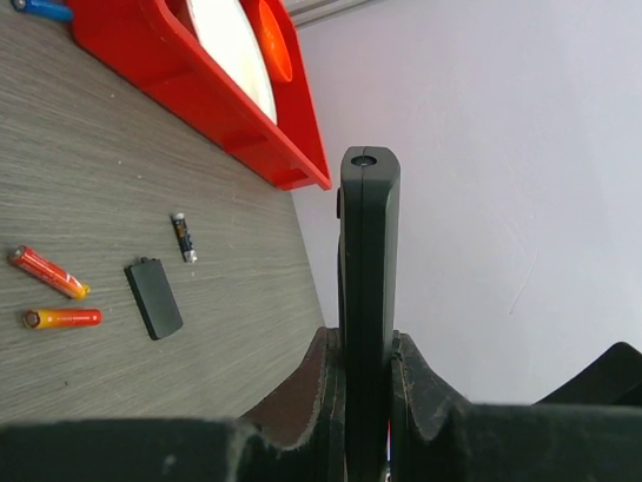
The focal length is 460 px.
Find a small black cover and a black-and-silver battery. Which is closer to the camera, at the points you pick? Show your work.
Small black cover: at (147, 279), depth ≈ 33.4 cm
Black-and-silver battery: at (179, 218), depth ≈ 39.4 cm
Depths: 33.4 < 39.4
Closer: small black cover
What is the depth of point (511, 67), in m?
0.767
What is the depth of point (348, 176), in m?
0.092
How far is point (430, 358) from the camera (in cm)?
79.0
